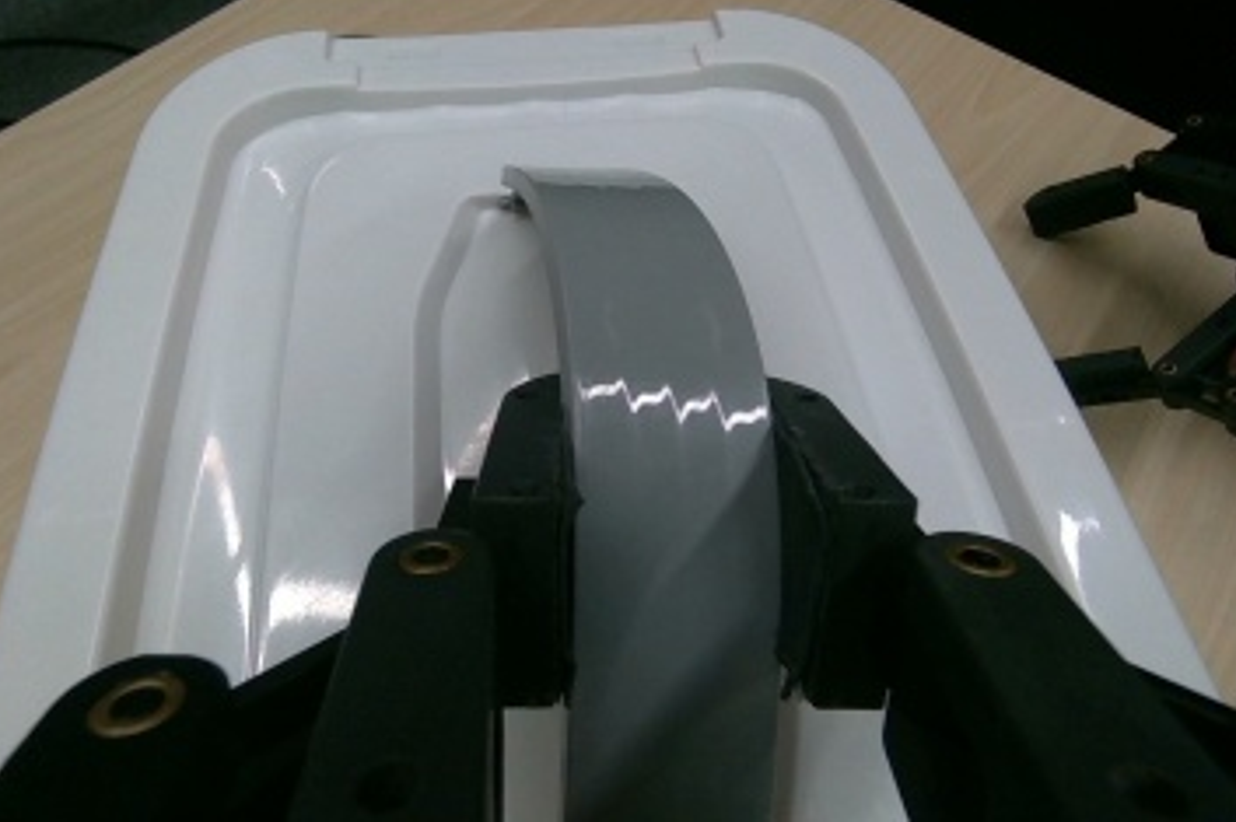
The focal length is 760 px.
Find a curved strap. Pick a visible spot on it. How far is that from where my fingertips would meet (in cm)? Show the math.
Where the fingertips would meet: at (660, 453), depth ≈ 11.4 cm
Curved strap: at (670, 753), depth ≈ 8.0 cm
Ahead = object depth - fingertip depth = 8.0 - 11.4 = -3.4 cm
Right of the fingertips ≈ -0.2 cm
Down from the fingertips ≈ 3.0 cm
Straight-line distance = sqrt(ahead^2 + right^2 + down^2) = sqrt((-3.4)^2 + (-0.2)^2 + 3.0^2) = 4.5 cm
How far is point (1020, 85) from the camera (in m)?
0.42
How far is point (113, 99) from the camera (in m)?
0.36
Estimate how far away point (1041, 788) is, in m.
0.05
